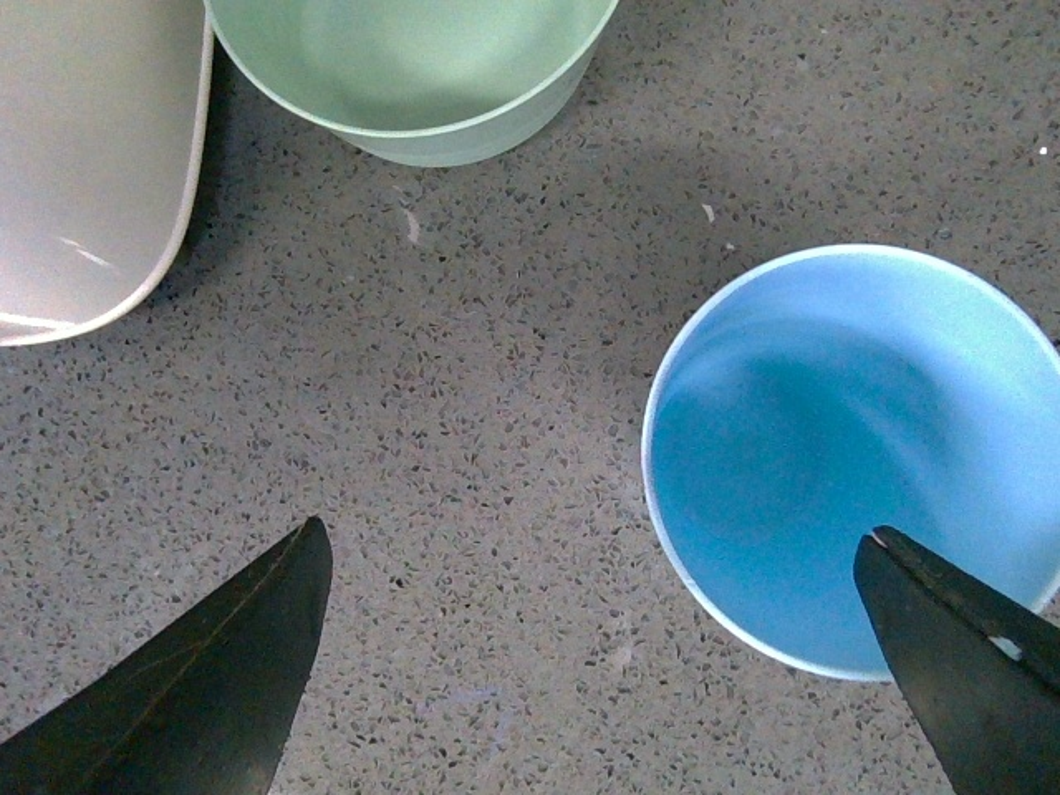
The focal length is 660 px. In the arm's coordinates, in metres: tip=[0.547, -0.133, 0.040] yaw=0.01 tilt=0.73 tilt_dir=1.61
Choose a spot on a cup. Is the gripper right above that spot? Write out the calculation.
Cup: at (812, 439)
Going straight down, the gripper lands at: (558, 544)
Error right in the picture ≈ 0.074 m
Error up in the picture ≈ 0.031 m
Picture right, in the arm's axes = (cos(yaw), sin(yaw)) = (cos(0.01), sin(0.01)) = (1.000, 0.010)
Picture up, in the arm's axes = (-sin(yaw), cos(yaw)) = (-0.010, 1.000)
Move = error right × picture right + error up × picture up = 0.074 × (1.000, 0.010) + 0.031 × (-0.010, 1.000) = (0.074, 0.032) m
Goal = tip + move = (0.547, -0.133) + (0.074, 0.032) = (0.621, -0.101) m
Distance to move = √(0.074² + 0.032²) = 0.081 m
Lined up (within 0.02 m)? 0.081 ≥ 0.02, so no
